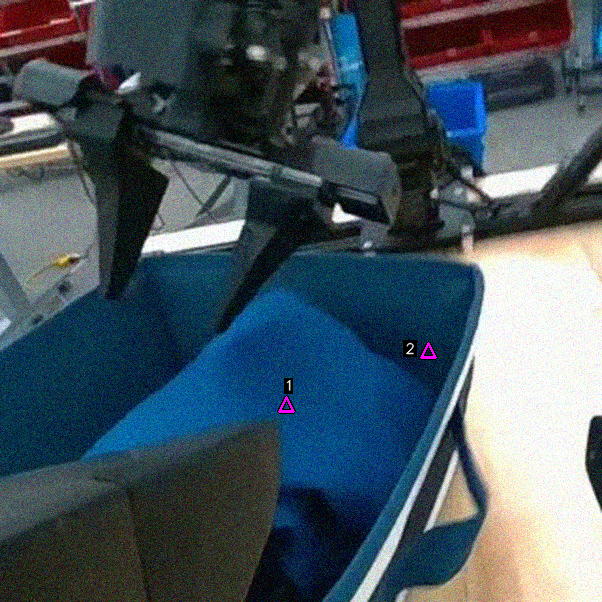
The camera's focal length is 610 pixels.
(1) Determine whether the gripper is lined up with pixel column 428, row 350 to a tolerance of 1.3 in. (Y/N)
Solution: N
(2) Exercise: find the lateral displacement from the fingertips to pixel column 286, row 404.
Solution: Probably 2.4 in left.
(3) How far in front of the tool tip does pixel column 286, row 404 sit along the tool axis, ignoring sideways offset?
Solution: 6.9 in or so.
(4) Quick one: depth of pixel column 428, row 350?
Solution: Roughly 14.7 in.
